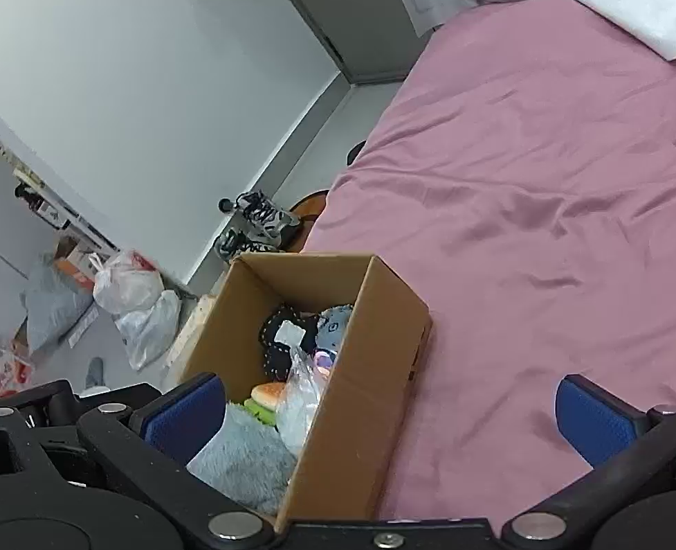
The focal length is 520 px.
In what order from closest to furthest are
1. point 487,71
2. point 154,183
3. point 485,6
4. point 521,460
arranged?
point 521,460 → point 487,71 → point 485,6 → point 154,183

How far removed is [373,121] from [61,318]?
1435 mm

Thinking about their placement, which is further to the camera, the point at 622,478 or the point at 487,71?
the point at 487,71

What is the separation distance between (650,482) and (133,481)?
0.255 ft

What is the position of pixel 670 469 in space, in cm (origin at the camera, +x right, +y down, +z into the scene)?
(5.3, 3.3, 6.7)

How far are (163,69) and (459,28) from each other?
97.2 cm

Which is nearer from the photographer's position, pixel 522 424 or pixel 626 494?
pixel 626 494

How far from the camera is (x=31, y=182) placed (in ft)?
4.443

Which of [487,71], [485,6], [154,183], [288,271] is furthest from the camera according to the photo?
[154,183]

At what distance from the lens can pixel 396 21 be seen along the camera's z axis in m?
1.403

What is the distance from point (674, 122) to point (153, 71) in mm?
1304

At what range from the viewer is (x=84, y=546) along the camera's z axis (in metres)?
0.050

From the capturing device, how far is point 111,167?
1.271 m

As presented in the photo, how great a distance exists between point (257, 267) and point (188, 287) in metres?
1.082

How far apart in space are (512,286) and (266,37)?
1.404m

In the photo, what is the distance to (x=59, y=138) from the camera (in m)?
1.156

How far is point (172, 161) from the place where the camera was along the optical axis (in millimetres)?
1389

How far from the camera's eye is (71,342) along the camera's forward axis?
6.136ft

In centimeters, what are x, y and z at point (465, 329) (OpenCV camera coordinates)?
(9.6, 4.2, 38.3)

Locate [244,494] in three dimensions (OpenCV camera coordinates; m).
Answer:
(-0.070, 0.159, 0.349)

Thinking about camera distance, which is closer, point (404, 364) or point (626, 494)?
point (626, 494)

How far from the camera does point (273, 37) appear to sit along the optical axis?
1.521 m

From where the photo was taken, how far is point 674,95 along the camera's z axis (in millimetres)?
370
